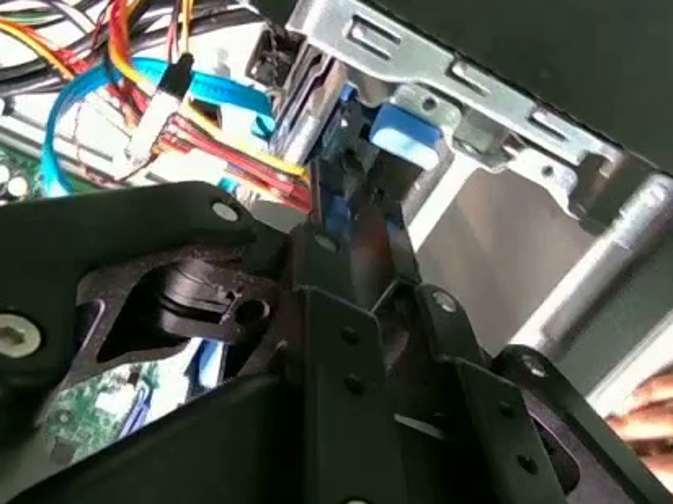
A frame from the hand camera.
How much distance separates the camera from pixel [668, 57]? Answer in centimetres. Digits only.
13.7
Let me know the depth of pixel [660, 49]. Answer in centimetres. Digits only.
13.6
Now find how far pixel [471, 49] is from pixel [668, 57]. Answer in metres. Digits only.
0.042
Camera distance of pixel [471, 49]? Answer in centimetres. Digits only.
13.4
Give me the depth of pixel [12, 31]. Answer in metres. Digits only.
0.226
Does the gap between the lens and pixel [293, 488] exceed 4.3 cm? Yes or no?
yes
